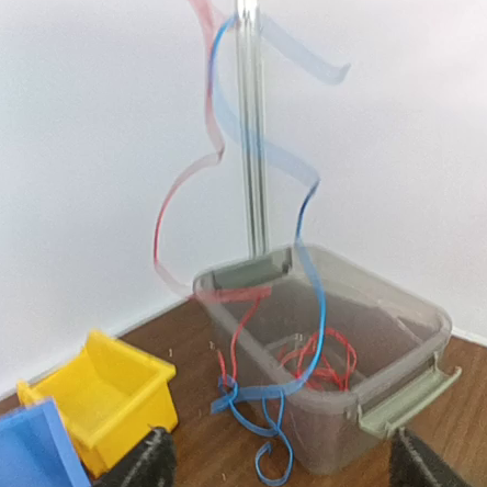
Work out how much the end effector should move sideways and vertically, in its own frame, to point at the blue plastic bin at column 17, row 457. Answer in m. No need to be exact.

Left 0.22 m, then down 0.16 m.

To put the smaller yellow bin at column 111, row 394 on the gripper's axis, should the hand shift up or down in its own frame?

Down.

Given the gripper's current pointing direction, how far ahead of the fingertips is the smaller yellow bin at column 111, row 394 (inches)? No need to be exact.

9 in.

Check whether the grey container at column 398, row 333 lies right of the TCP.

Yes.

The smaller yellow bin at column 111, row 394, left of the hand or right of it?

Left.

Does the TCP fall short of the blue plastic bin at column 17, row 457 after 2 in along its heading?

Yes.

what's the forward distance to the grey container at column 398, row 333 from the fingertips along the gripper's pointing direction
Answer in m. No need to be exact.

0.24 m.

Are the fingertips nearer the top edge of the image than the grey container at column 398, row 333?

No.

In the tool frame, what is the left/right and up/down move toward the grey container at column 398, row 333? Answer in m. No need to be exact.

Right 0.12 m, then down 0.13 m.

